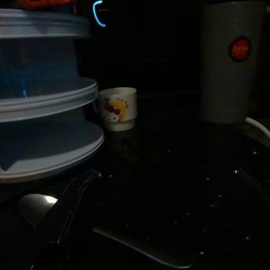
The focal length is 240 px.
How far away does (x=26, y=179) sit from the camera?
346 mm

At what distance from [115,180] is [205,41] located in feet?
1.12

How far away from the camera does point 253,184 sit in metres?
0.09

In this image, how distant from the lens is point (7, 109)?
30.8cm

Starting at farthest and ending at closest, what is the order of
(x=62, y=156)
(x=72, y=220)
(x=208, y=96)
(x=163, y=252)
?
(x=208, y=96), (x=62, y=156), (x=163, y=252), (x=72, y=220)

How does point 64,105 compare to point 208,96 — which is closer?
point 64,105

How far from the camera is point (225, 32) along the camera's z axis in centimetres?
43.7

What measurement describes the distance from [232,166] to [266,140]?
253 millimetres

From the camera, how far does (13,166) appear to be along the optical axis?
35.5 centimetres

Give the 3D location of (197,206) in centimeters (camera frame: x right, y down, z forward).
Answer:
(7.5, 8.6, 27.2)

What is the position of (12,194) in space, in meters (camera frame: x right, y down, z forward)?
(-0.163, 0.080, 0.321)

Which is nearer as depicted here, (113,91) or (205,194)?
(205,194)

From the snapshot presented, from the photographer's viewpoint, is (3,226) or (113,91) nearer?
(3,226)

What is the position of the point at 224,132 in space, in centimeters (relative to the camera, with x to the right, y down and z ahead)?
(18.1, -0.4, 46.1)

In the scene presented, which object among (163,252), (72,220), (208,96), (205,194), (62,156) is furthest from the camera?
(208,96)

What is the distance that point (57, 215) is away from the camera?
7.6cm

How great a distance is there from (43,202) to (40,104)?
13.0 centimetres

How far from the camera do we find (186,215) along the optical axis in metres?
0.26

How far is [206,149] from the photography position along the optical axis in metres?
0.41

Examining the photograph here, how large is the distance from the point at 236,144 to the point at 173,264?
0.908 ft

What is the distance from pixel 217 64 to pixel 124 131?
0.780 feet

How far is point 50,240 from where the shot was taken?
0.07 m

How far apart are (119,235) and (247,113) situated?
416 millimetres
